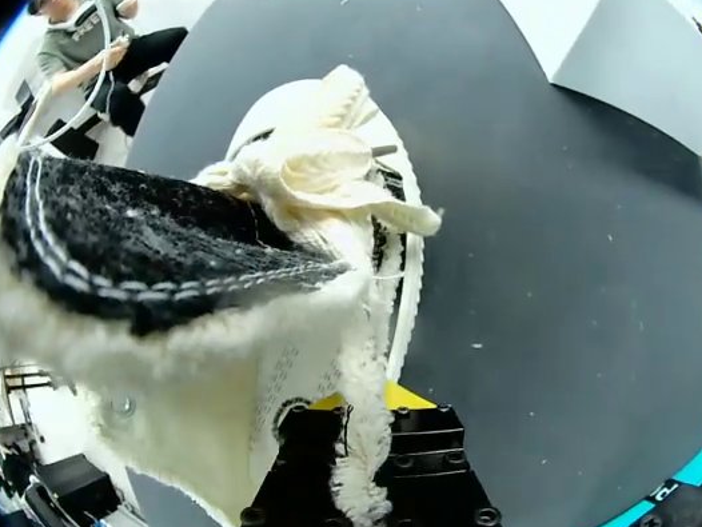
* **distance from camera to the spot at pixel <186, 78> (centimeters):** 20.1
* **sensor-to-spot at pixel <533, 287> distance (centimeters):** 13.0
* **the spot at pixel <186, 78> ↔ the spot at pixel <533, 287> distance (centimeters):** 34.1
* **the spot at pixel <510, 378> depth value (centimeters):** 12.4
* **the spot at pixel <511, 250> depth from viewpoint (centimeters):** 13.5
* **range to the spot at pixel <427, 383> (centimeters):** 13.0
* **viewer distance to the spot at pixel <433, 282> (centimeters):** 13.9
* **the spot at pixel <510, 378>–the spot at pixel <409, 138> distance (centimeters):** 14.8
